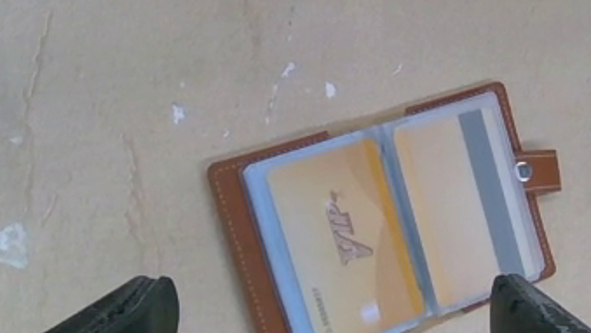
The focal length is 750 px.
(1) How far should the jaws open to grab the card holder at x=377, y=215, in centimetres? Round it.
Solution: Something like 10 centimetres.
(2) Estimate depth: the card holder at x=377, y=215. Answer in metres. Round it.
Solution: Around 0.34 metres.
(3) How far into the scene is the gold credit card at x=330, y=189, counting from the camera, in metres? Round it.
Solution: About 0.33 metres from the camera.
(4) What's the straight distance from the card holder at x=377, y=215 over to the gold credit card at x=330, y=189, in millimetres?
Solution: Close to 25 millimetres.
